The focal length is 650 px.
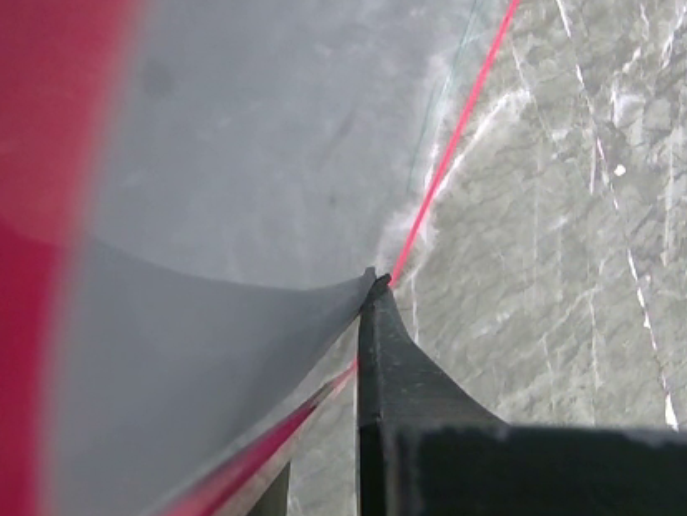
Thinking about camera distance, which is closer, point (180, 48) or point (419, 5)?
point (180, 48)

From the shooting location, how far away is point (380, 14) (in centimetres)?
29.0

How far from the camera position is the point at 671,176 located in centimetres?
35.6

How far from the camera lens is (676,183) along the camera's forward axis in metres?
0.358

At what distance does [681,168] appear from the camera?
14.12 inches

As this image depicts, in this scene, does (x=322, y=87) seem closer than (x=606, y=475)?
No

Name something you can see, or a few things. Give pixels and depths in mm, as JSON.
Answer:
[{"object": "board", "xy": [271, 67], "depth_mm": 270}]

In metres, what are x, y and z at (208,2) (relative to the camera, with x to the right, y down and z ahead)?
(-0.055, -0.103, 0.257)

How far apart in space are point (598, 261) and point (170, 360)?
22.4 cm

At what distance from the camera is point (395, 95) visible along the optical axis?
29.6 centimetres

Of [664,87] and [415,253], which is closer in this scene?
[415,253]

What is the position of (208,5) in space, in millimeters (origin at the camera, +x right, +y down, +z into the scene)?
(-55, -102, 257)

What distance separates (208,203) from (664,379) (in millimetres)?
268

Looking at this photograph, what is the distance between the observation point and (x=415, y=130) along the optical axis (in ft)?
0.990

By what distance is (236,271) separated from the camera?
26.3 cm

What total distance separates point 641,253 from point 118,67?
0.279 metres

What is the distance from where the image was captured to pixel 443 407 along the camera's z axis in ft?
0.271

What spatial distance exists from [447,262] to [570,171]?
85 mm
